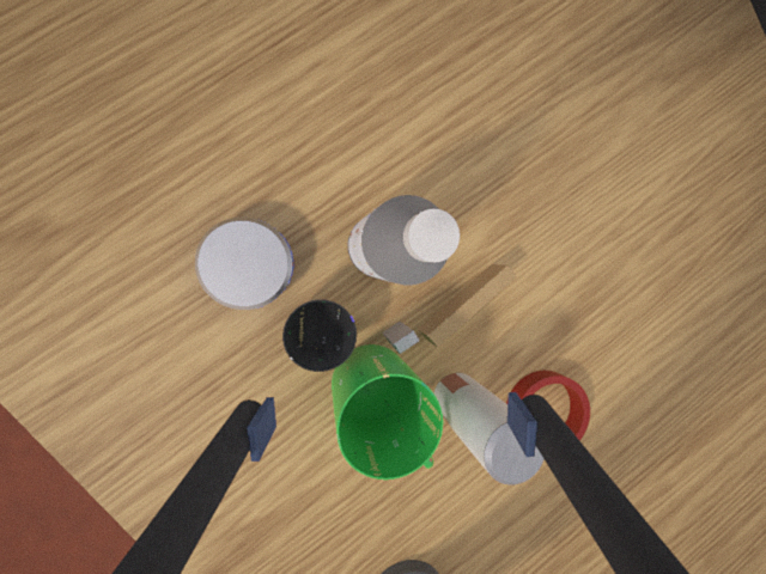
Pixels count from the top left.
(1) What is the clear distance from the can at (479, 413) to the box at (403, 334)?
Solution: about 7.0 cm
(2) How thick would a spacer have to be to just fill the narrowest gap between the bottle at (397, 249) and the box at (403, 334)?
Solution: about 5.2 cm
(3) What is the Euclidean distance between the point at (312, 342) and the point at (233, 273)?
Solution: about 10.5 cm
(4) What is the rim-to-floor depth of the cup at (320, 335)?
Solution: about 5.0 cm
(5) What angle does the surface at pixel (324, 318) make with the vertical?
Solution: about 90°
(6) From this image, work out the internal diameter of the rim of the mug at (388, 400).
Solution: about 8.3 cm
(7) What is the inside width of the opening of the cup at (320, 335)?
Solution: about 6.4 cm
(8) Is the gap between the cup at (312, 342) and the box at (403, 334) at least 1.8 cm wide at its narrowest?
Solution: yes
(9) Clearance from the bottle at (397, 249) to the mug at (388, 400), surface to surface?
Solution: about 7.2 cm
